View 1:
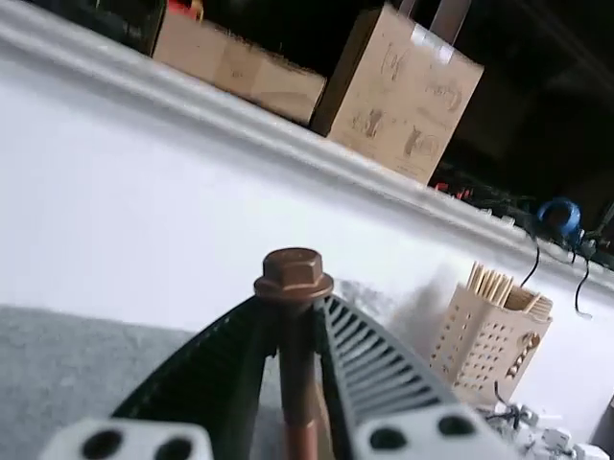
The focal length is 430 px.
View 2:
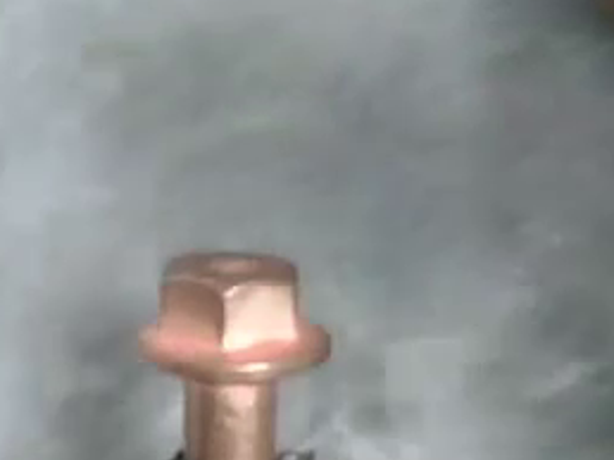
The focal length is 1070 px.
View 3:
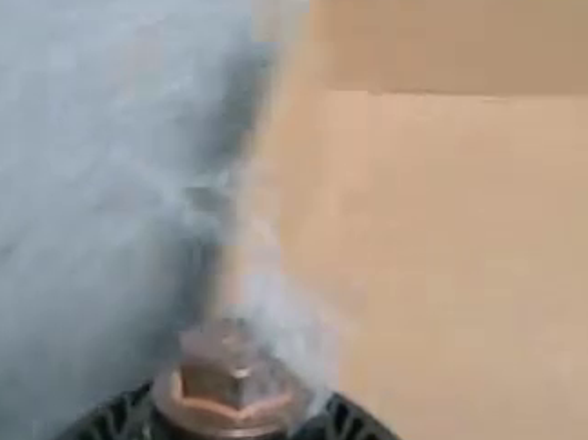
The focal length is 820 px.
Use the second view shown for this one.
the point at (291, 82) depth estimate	0.16 metres
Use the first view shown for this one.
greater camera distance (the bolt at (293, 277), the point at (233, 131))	the point at (233, 131)
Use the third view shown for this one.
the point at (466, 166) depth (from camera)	0.25 metres
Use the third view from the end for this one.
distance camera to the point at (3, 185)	0.38 metres
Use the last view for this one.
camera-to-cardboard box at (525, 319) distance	0.22 metres
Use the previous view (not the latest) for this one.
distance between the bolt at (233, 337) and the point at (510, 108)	0.06 metres
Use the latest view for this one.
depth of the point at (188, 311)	0.24 metres
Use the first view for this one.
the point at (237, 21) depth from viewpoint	0.54 metres
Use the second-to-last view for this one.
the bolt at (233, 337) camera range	0.12 metres
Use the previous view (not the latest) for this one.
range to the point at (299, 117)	0.16 metres
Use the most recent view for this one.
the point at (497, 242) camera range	0.24 metres
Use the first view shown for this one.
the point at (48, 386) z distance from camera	0.33 metres
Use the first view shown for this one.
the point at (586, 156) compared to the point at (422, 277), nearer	the point at (422, 277)
